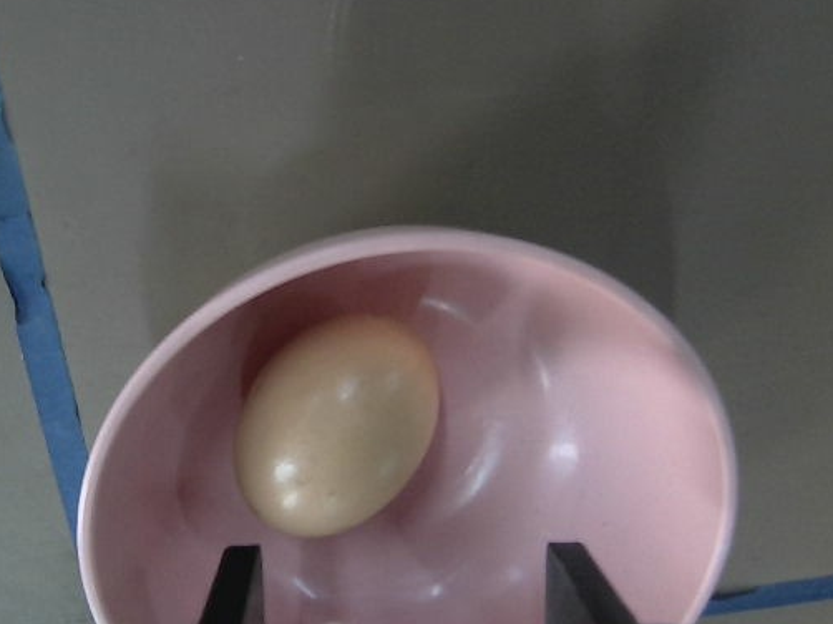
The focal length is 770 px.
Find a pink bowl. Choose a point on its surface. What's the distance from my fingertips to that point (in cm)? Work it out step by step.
Where the fingertips would meet: pixel (400, 585), depth ~ 16.0 cm
Pink bowl: pixel (586, 432), depth ~ 18.8 cm
Forward = object depth - fingertip depth = 18.8 - 16.0 = 2.8 cm
Right of the fingertips ~ 4.7 cm
Down from the fingertips ~ -2.7 cm
Total distance = sqrt(forward**2 + right**2 + down**2) = sqrt(2.8**2 + 4.7**2 + (-2.7)**2) = 6.1 cm
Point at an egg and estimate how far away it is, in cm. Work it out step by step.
Pixel: (342, 407)
Edges: (252, 507), (420, 340)
Size in pixels = sqrt((420 - 252)**2 + (507 - 340)**2) = 237 px
True size ~ 5.6 cm
Distance = focal length * true size / size in pixels = 770 * 5.6 / 237 = 18.2 cm
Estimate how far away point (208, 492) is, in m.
0.191
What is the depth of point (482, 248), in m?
0.136
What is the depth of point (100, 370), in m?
0.196
